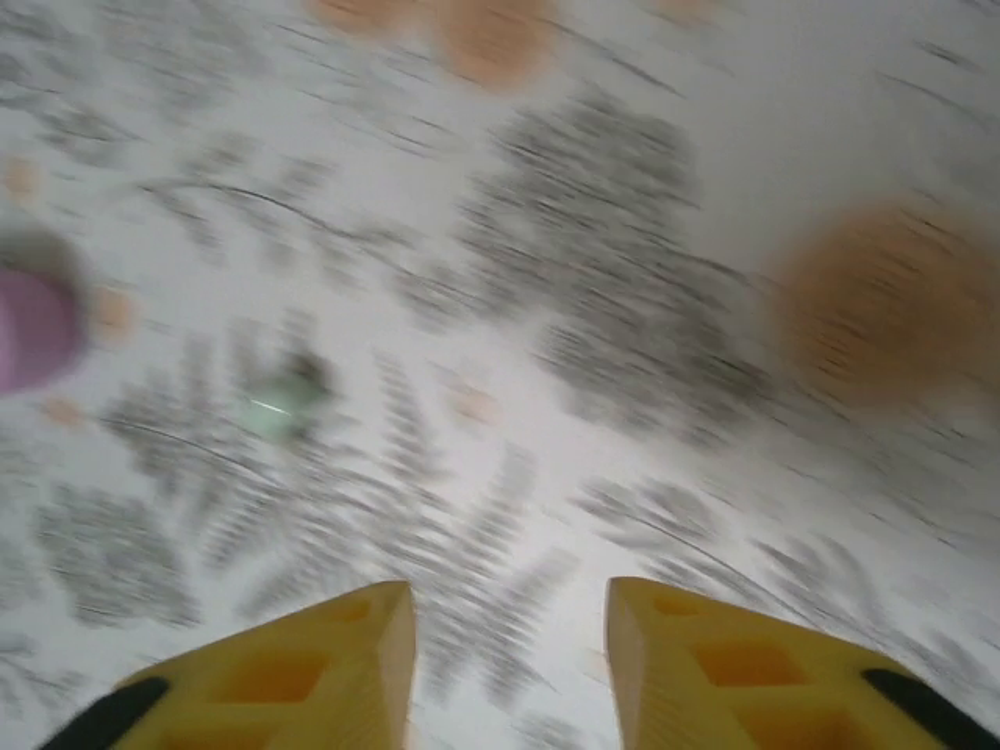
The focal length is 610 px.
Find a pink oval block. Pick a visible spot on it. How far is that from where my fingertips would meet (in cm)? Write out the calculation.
Where the fingertips would meet: pixel (512, 606), depth ≈ 9.3 cm
Pink oval block: pixel (39, 313), depth ≈ 18.4 cm
Forward = object depth - fingertip depth = 18.4 - 9.3 = 9.1 cm
Right of the fingertips ≈ -14.3 cm
Down from the fingertips ≈ -5.4 cm
Straight-line distance = sqrt(forward^2 + right^2 + down^2) = sqrt(9.1^2 + (-14.3)^2 + (-5.4)^2) = 17.8 cm
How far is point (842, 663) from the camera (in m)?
0.06
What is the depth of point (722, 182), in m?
0.13
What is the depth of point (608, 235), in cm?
13.9
